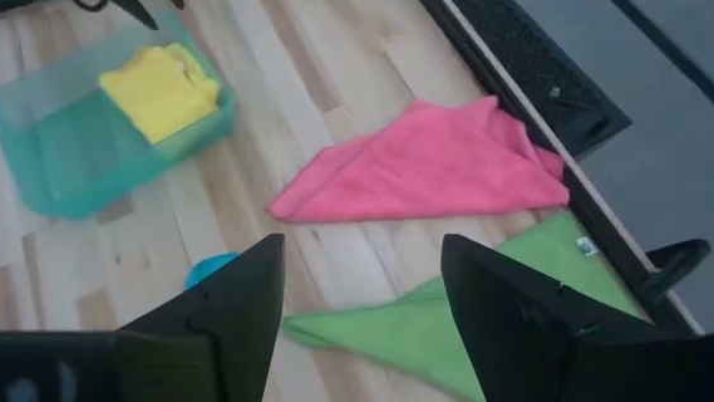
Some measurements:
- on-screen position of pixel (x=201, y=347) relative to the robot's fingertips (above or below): Below.
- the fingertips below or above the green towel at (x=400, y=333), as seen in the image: Above.
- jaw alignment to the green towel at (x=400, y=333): 2.8in right, then 9.8in down.
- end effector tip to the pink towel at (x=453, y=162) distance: 17.0in.
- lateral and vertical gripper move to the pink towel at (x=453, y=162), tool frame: 6.0in right, then 4.2in down.
